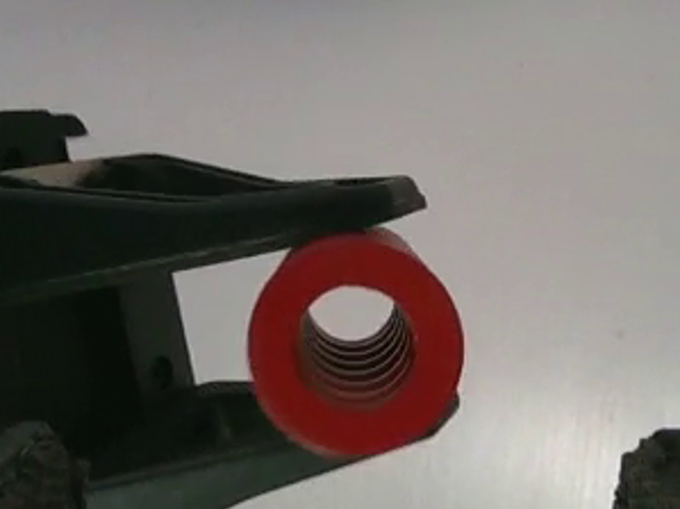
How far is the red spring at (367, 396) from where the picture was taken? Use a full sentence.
The depth of the red spring at (367, 396) is 0.134 m.
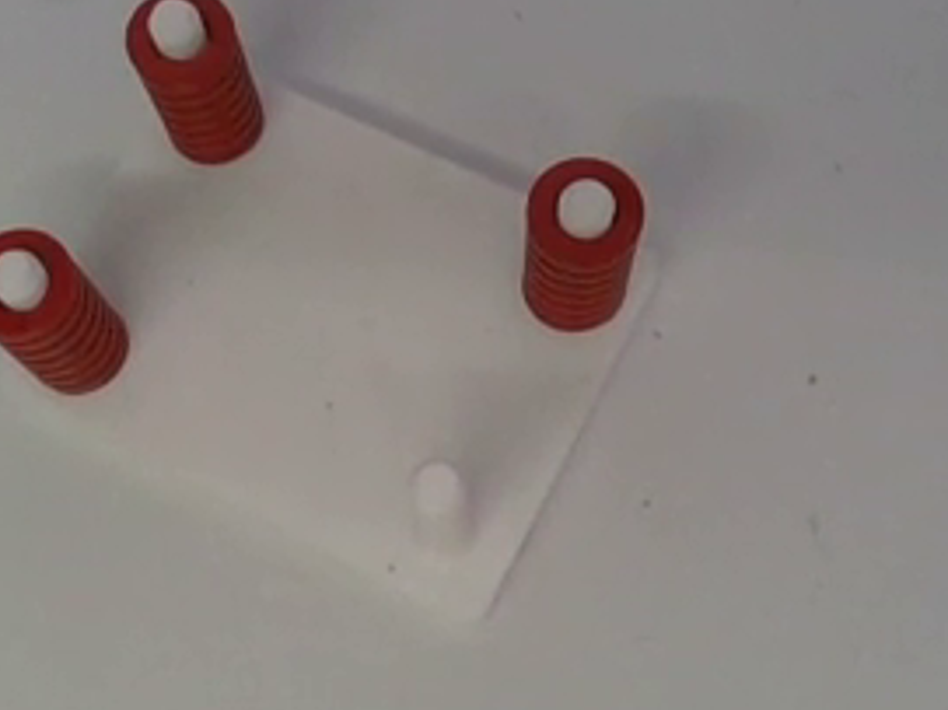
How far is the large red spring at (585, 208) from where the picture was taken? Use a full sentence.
The depth of the large red spring at (585, 208) is 0.348 m.
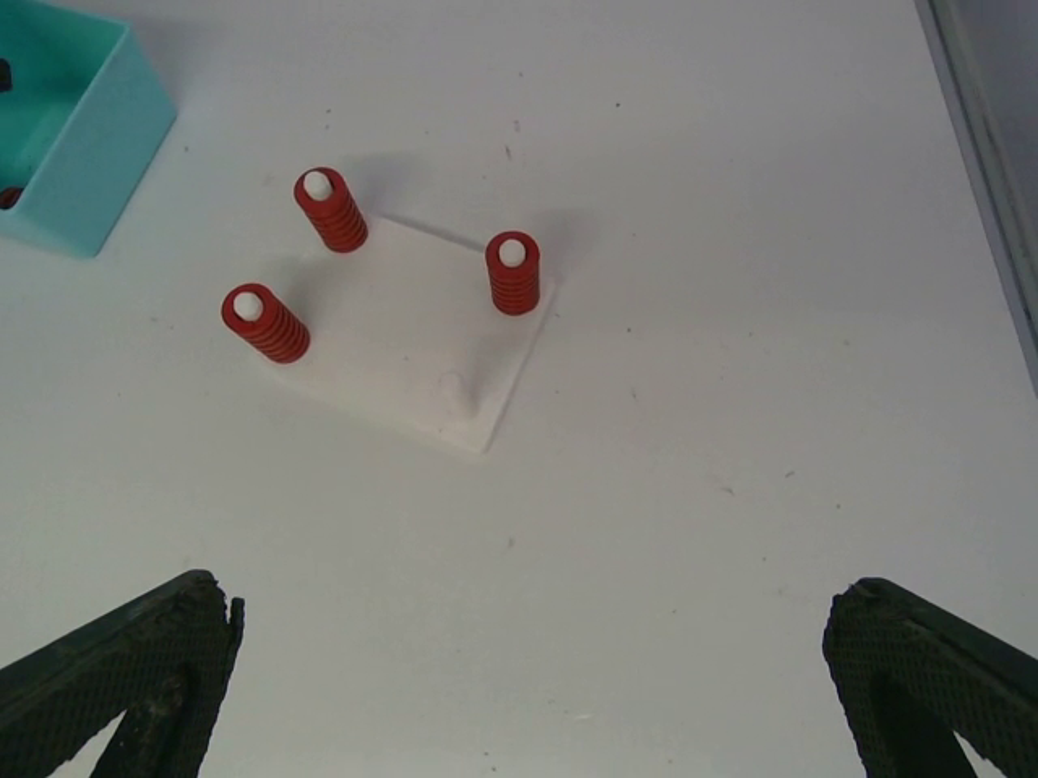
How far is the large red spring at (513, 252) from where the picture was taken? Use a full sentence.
The depth of the large red spring at (513, 252) is 0.350 m.
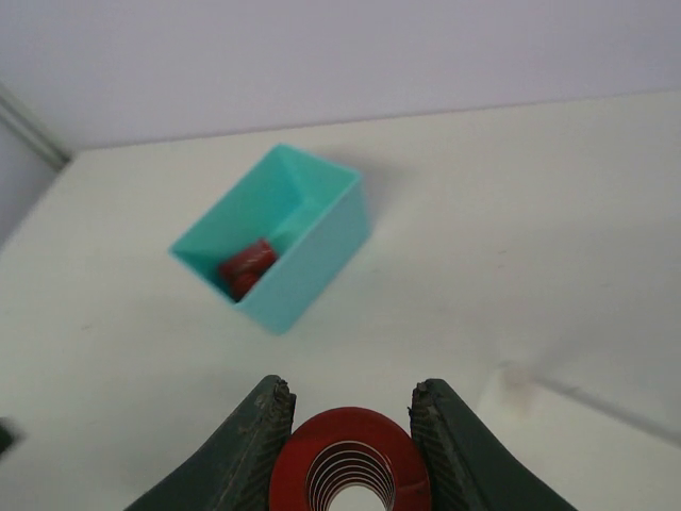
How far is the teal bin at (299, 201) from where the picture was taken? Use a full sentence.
The depth of the teal bin at (299, 201) is 0.432 m.
